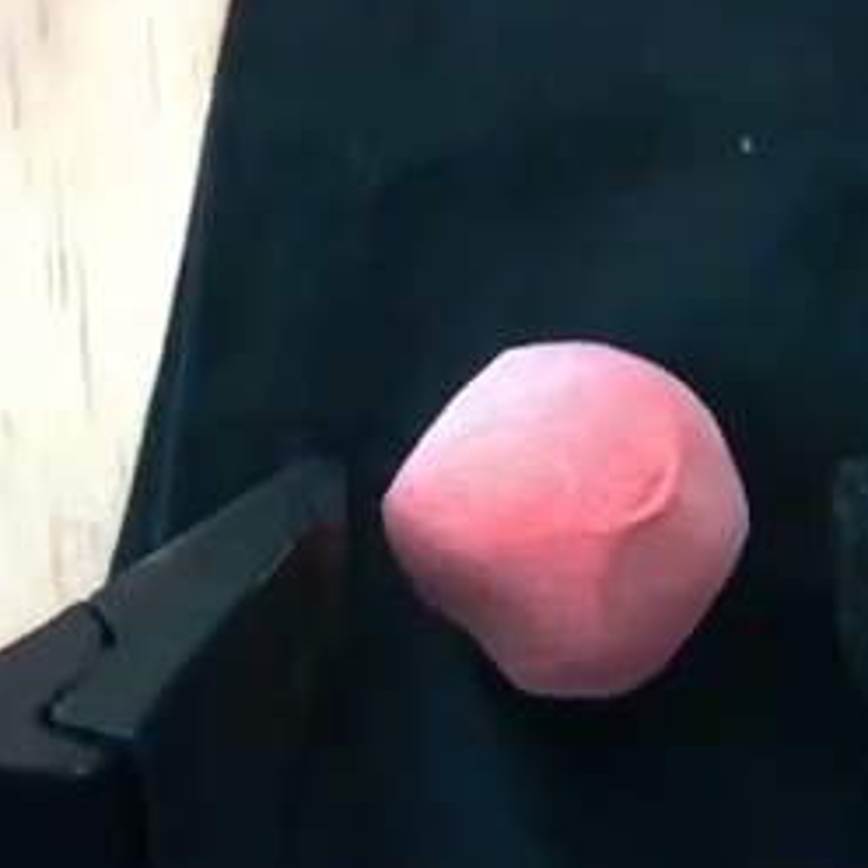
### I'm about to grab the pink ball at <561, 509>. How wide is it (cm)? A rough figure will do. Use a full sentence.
To grasp the pink ball at <561, 509>, the gripper must open about 3cm.

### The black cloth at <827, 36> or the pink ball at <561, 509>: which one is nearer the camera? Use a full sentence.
Between the black cloth at <827, 36> and the pink ball at <561, 509>, the one that comes first in depth is the pink ball.

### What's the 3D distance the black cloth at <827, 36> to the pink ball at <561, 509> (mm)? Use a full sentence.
The 3D distance between the black cloth at <827, 36> and the pink ball at <561, 509> comes to 73mm.

